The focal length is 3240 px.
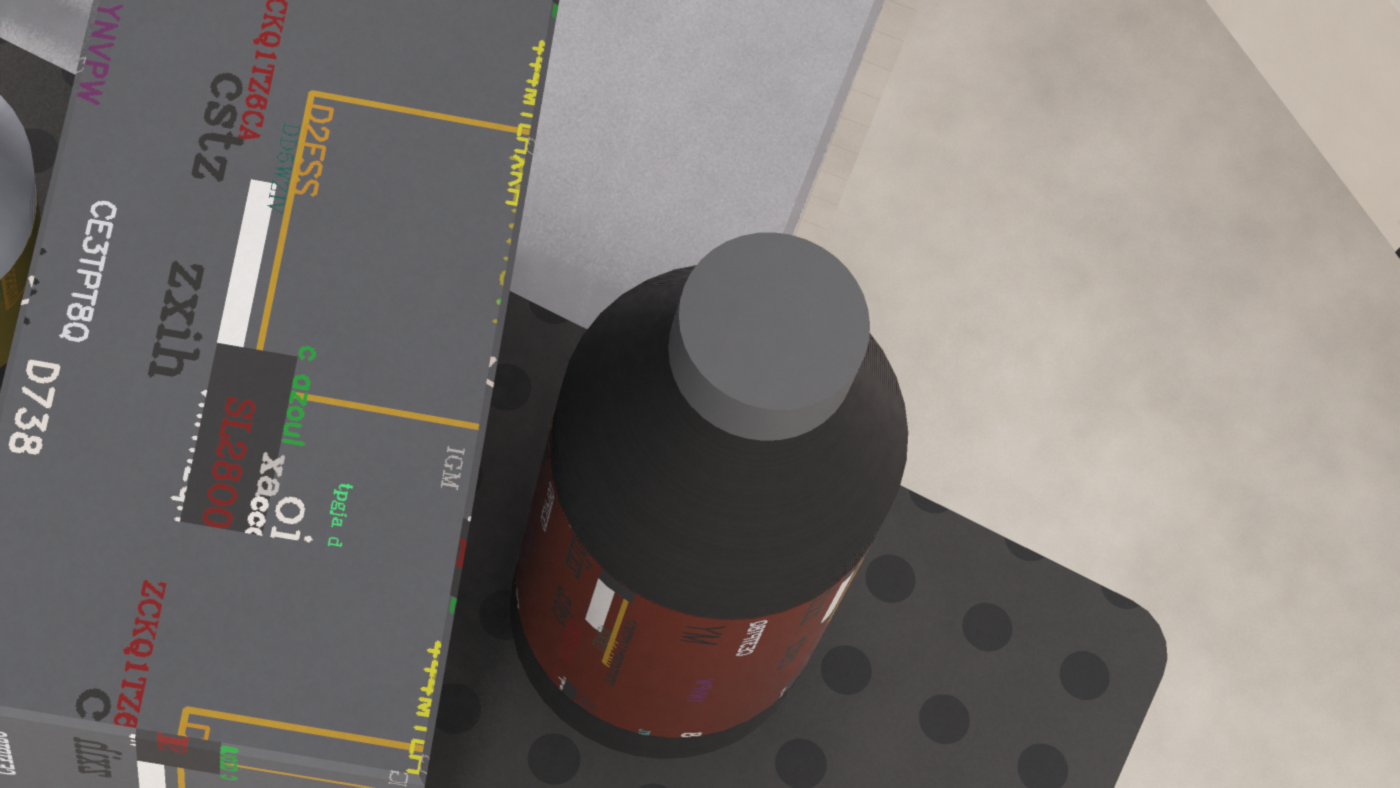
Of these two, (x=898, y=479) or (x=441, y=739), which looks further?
(x=441, y=739)

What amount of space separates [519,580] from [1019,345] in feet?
3.311

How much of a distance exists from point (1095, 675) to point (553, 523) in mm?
137

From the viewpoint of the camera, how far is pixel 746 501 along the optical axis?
0.520 metres

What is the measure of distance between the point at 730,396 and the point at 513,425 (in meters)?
0.155

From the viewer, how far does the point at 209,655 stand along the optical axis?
0.333 m

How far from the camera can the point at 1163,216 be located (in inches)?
64.45

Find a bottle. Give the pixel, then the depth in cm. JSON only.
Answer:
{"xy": [706, 497], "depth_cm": 52.0}

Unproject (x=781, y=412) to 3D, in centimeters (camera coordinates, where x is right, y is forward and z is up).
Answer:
(1.3, 49.8, -0.3)

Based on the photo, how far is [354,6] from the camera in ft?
1.191

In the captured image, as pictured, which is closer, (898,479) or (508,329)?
(898,479)

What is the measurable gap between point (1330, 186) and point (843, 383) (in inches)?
47.22

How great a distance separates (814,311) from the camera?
50.4cm

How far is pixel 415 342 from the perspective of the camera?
349 mm

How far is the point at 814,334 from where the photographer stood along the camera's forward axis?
1.648 feet

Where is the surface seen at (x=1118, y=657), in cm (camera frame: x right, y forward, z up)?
(8.3, 64.4, -5.2)

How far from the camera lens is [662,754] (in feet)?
2.037

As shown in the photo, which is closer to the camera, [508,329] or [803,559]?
[803,559]
